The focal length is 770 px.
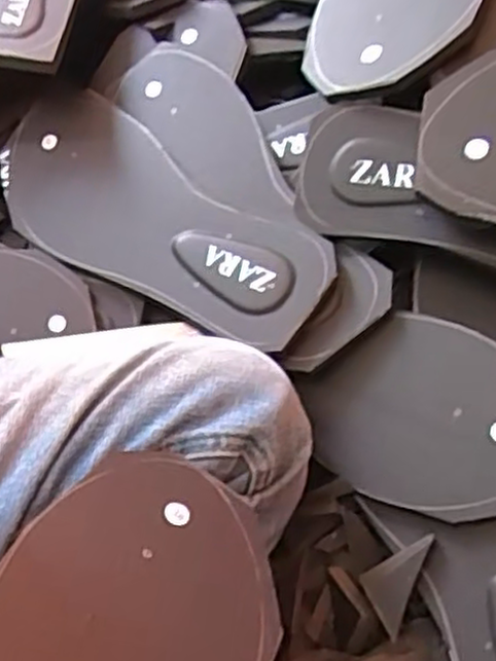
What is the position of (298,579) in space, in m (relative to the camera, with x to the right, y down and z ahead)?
(0.027, 0.137, 0.426)

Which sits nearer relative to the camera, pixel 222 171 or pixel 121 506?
pixel 121 506

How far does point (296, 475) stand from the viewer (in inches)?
15.20

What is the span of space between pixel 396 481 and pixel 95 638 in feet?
0.646

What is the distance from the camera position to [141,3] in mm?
534

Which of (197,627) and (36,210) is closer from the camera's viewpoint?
(197,627)

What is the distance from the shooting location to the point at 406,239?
0.432 metres

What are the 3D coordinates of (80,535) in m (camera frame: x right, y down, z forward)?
(-0.066, 0.081, 0.297)

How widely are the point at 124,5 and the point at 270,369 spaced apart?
307 millimetres

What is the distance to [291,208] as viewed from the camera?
456mm

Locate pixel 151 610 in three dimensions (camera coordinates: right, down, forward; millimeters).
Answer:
(-37, 107, 289)

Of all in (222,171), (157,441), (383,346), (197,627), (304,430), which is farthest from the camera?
(222,171)

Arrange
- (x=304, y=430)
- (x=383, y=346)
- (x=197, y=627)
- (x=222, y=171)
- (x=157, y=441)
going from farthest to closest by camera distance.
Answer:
1. (x=222, y=171)
2. (x=383, y=346)
3. (x=304, y=430)
4. (x=157, y=441)
5. (x=197, y=627)

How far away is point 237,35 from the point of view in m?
0.528

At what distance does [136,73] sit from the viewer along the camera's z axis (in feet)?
1.727

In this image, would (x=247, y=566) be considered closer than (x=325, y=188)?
Yes

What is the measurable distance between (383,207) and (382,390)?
0.101 meters

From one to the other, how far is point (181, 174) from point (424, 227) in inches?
6.16

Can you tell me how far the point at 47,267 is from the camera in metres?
0.479

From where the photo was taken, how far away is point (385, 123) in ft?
1.437

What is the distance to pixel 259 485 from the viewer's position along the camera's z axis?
1.199 feet

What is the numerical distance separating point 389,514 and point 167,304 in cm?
17.2

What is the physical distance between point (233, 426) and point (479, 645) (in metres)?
0.161
